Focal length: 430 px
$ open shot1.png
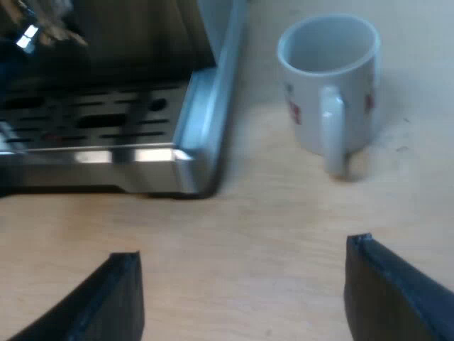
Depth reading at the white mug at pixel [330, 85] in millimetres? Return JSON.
{"value_mm": 338}
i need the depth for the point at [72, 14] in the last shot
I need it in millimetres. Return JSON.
{"value_mm": 369}
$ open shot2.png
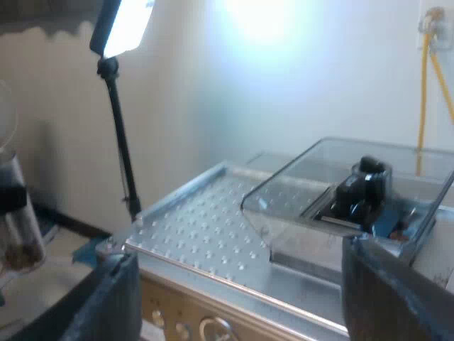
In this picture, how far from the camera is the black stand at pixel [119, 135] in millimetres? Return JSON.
{"value_mm": 1379}
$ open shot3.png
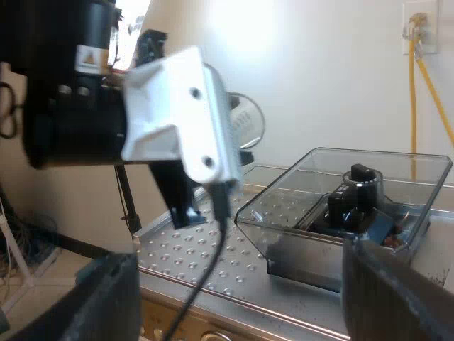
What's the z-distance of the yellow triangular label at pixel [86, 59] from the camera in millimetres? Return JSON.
{"value_mm": 280}
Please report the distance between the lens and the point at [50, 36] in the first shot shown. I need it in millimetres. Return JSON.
{"value_mm": 375}
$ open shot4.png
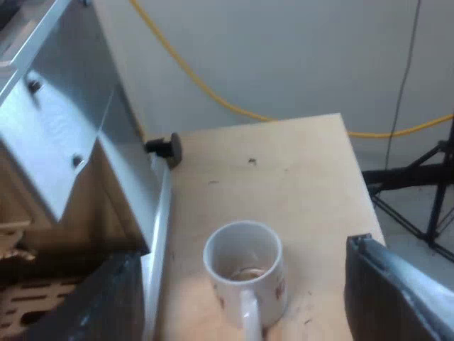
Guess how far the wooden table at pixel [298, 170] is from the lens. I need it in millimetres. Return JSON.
{"value_mm": 665}
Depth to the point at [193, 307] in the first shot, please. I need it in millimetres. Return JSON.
{"value_mm": 342}
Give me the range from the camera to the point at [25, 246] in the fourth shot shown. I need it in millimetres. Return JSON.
{"value_mm": 445}
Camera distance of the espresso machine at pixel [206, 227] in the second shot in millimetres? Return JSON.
{"value_mm": 447}
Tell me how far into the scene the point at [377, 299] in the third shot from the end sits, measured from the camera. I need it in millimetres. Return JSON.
{"value_mm": 94}
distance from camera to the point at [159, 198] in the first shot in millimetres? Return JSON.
{"value_mm": 421}
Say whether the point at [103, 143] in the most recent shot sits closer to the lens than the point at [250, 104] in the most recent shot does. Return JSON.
{"value": true}
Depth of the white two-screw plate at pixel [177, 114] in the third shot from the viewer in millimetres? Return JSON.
{"value_mm": 270}
